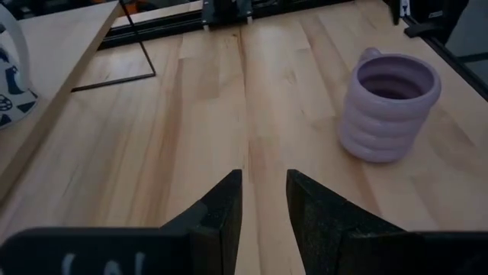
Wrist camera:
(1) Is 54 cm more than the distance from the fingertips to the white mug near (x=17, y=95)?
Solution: Yes.
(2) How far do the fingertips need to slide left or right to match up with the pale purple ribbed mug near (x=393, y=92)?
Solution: 160 mm to the right to line up with the pale purple ribbed mug near (x=393, y=92).
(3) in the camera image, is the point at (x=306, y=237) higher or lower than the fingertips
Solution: The point at (x=306, y=237) is lower in the camera image.
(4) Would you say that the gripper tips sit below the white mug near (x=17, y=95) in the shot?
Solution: Yes.
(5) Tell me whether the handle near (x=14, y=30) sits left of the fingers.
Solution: Yes.
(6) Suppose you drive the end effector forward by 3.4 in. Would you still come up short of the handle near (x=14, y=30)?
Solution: Yes.
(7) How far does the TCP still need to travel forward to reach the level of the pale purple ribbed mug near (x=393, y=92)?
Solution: About 188 mm.
